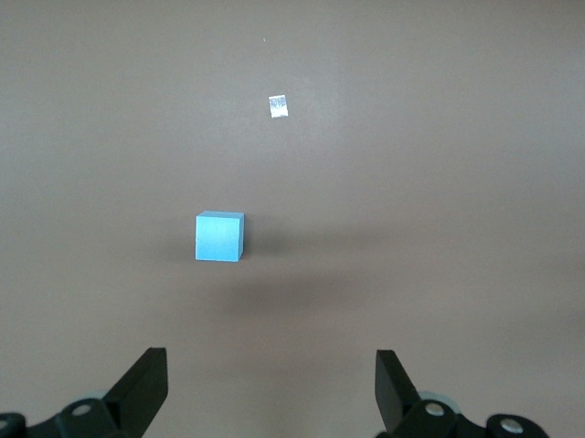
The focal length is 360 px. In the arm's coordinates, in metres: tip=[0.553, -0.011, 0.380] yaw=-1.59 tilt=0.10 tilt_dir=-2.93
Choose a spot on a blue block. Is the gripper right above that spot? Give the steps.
Blue block: pixel (218, 228)
Going straight down, the gripper lands at: (282, 216)
Offset right in the picture ≈ -0.086 m
Offset up in the picture ≈ -0.004 m
Picture right, in the arm's axes = (cos(yaw), sin(yaw)) = (cos(-1.59), sin(-1.59)) = (-0.019, -1.000)
Picture up, in the arm's axes = (-sin(yaw), cos(yaw)) = (1.000, -0.019)
Move = offset right × picture right + offset up × picture up = -0.086 × (-0.019, -1.000) + (-0.004) × (1.000, -0.019) = (-0.002, 0.086) m
Goal = tip + move = (0.553, -0.011) + (-0.002, 0.086) = (0.551, 0.075) m
Length of the move = √((-0.002)² + 0.086²) = 0.086 m
Lined up (within 0.02 m)? 0.086 ≥ 0.02, so no
